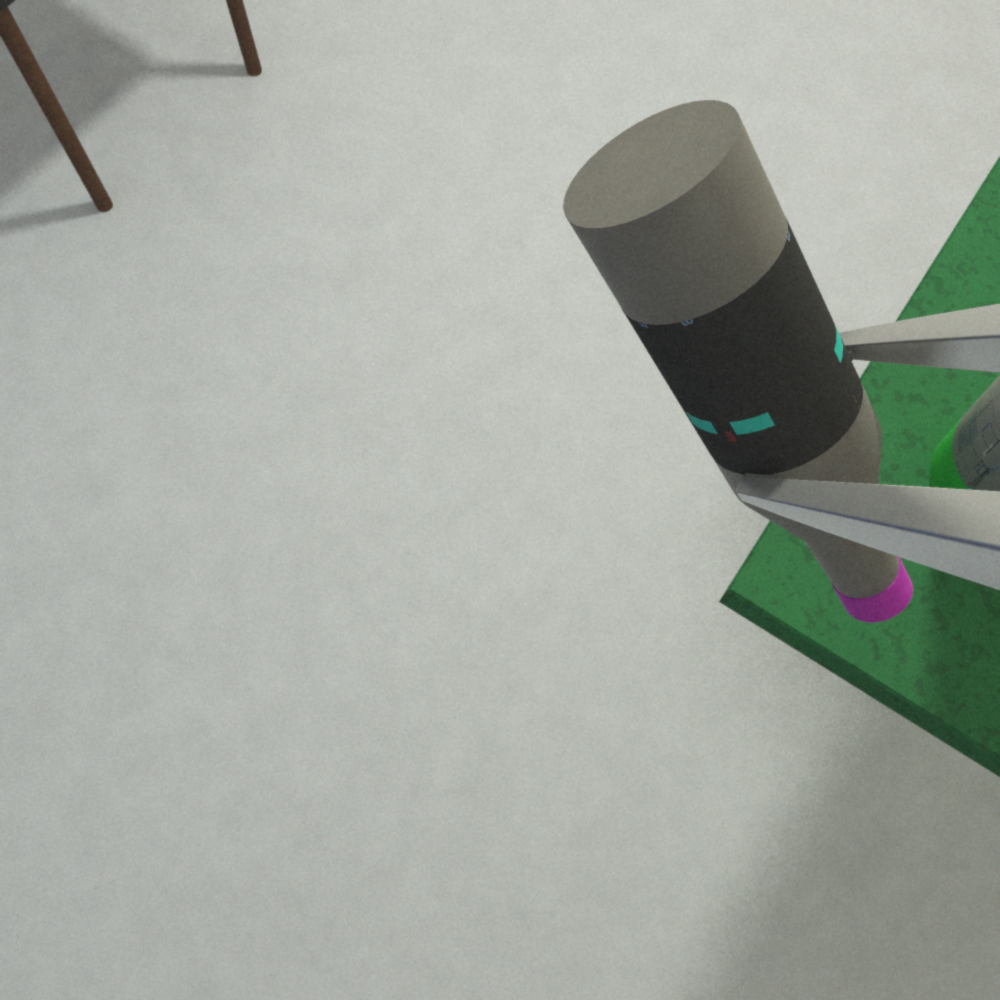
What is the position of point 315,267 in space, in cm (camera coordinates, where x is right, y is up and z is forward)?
(-31.1, 39.2, 180.2)

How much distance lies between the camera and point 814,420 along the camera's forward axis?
14.38 inches

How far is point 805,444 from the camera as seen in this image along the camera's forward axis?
1.214 ft

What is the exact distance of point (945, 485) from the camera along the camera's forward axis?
0.713m

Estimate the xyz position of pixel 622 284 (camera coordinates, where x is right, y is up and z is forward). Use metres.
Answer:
(0.039, 0.068, 0.338)

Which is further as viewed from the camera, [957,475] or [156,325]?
[156,325]

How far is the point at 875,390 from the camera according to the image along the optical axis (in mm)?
760

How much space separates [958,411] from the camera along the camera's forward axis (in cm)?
75.4

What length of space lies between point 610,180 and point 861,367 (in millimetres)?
1499

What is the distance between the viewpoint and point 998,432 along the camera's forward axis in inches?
25.06

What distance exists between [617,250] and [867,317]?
5.128 ft

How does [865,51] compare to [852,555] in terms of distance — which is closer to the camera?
[852,555]

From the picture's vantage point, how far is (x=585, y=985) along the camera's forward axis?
1.388 m

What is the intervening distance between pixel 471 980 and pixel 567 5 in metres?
1.689

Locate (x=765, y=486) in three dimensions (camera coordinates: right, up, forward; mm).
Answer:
(93, 5, 374)

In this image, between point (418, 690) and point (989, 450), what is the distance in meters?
1.020

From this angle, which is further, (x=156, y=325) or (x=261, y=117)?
(x=261, y=117)

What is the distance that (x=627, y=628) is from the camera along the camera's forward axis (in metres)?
1.566

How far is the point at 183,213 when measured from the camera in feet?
6.048

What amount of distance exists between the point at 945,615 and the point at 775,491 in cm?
39.1

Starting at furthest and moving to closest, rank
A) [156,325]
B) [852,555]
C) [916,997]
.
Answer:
[156,325], [916,997], [852,555]

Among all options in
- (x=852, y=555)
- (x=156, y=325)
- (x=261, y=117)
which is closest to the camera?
(x=852, y=555)

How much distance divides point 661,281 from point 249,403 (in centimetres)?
145.2
